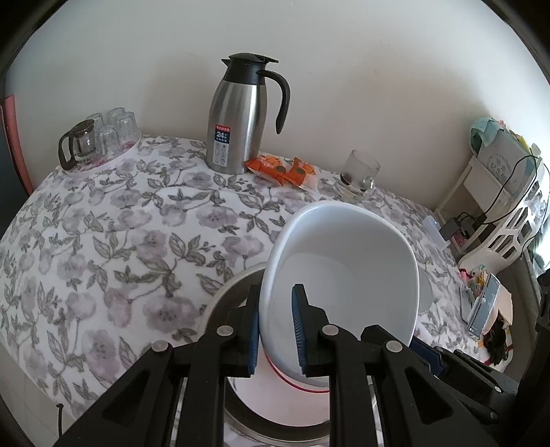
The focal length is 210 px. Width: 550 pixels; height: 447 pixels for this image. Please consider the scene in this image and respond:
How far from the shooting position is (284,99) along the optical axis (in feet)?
1.12

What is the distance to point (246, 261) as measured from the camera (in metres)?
0.33

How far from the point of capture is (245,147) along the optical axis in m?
0.42

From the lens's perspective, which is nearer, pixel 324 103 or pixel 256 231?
pixel 256 231

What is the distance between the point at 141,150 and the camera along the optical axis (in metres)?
0.46

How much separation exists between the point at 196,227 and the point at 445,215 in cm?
84.3

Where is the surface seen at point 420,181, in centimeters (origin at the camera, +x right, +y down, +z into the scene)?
(51.1, -19.4, 58.9)

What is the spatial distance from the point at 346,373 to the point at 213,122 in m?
0.46

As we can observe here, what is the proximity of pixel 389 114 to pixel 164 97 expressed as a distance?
64.8cm

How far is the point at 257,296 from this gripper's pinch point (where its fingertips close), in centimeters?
2.9

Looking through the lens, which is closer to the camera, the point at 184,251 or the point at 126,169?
the point at 184,251

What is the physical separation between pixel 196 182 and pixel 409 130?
610mm

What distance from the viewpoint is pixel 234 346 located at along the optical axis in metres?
0.07

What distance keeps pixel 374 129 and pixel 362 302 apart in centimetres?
54.4

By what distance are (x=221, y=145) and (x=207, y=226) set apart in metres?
0.18

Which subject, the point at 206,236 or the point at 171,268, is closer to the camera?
the point at 171,268

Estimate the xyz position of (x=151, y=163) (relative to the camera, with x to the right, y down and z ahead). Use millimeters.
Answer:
(-301, -178, 432)

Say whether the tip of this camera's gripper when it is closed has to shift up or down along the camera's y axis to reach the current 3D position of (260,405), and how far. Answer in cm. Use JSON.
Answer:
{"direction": "down", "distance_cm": 13.3}

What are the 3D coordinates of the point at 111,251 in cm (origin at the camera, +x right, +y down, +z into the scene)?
(-27.0, 2.5, 27.5)

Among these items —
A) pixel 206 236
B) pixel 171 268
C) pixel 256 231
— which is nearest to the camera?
pixel 171 268

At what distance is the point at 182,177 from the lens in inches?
16.60

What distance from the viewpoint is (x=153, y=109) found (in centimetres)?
47.4

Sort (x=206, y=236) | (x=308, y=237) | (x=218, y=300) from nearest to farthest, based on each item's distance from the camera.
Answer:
1. (x=308, y=237)
2. (x=218, y=300)
3. (x=206, y=236)

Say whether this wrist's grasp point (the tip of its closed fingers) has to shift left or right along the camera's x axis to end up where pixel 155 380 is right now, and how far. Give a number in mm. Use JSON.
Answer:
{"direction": "left", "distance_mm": 38}

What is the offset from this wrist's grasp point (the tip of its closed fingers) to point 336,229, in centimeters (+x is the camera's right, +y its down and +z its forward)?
(4.5, -4.0, 1.7)

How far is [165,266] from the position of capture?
29.0cm

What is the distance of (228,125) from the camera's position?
0.38 m
